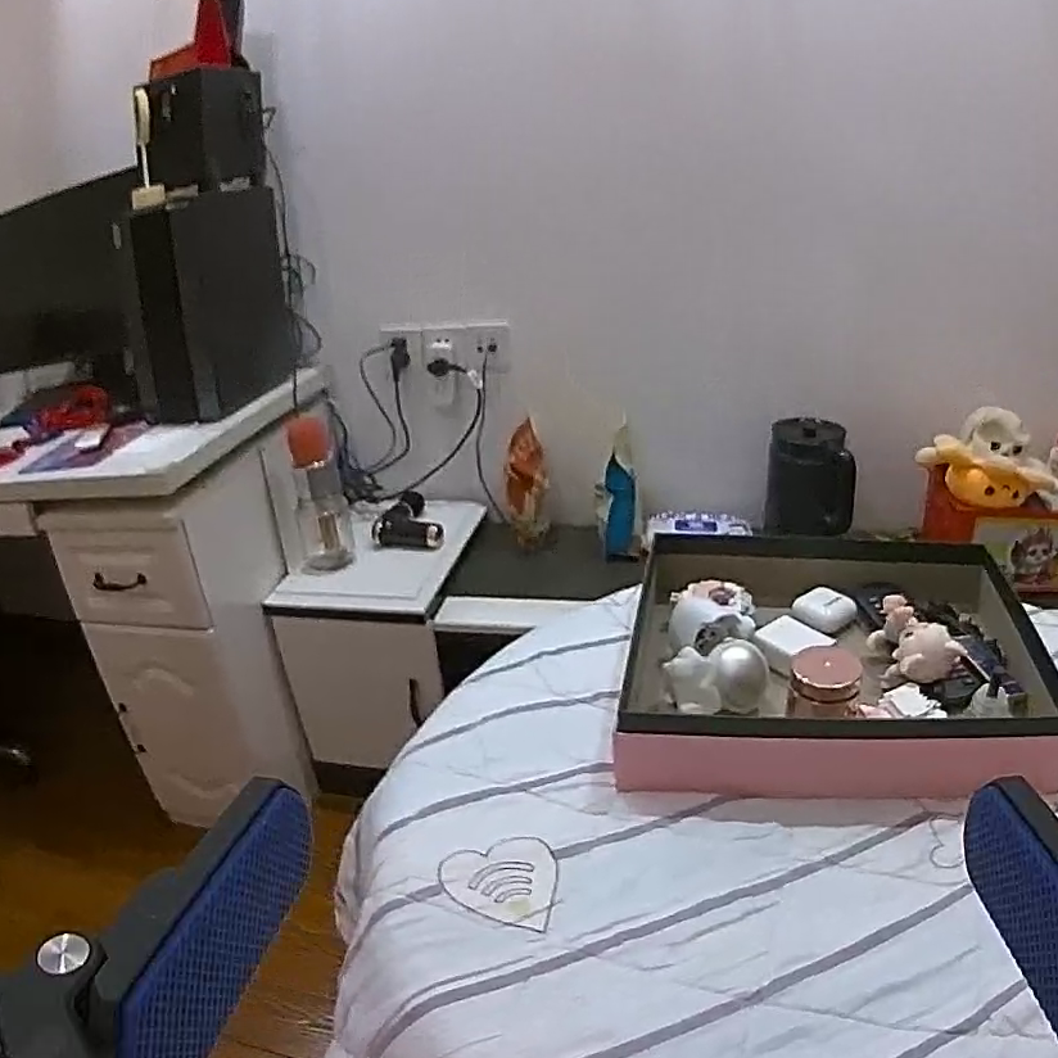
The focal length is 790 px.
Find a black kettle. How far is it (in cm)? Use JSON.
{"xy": [812, 476], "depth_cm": 128.9}
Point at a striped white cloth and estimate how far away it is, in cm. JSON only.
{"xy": [780, 971], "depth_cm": 34.0}
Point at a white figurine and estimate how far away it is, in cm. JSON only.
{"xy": [692, 678], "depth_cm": 49.1}
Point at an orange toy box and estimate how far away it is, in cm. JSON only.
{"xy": [1023, 534], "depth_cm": 120.1}
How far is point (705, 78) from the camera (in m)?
1.16
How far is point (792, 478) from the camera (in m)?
1.31
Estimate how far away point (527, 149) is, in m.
1.23
